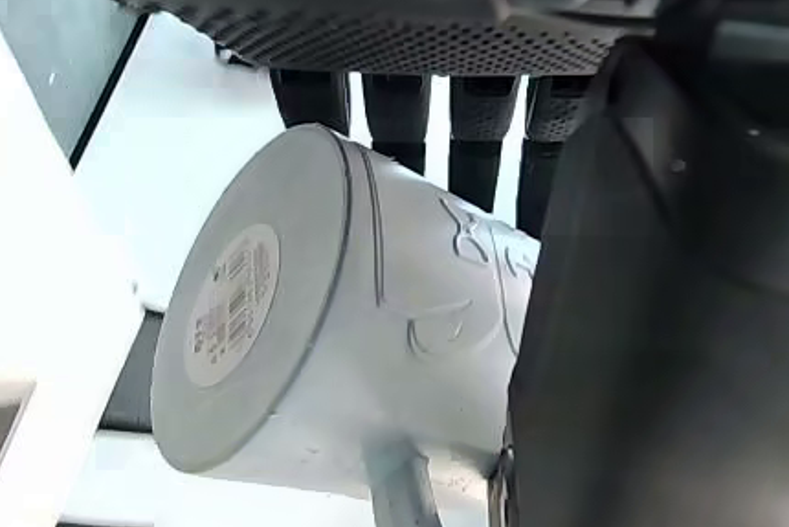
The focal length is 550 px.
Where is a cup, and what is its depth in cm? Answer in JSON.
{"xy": [338, 344], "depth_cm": 8.2}
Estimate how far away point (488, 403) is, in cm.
9.3
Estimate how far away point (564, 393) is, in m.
0.061
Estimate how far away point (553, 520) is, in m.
0.066
